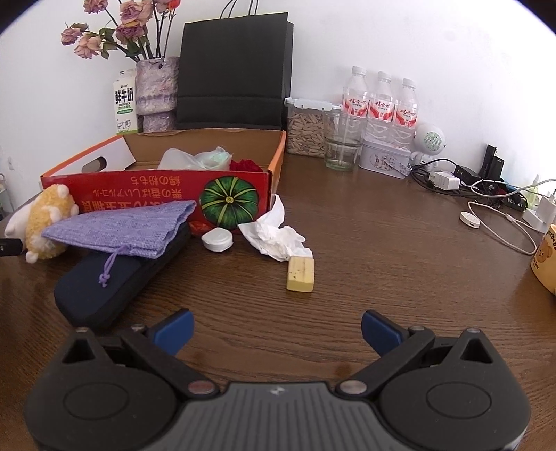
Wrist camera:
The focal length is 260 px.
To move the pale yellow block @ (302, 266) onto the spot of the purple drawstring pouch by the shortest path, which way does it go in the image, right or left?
Left

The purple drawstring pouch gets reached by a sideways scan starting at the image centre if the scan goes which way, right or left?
Left

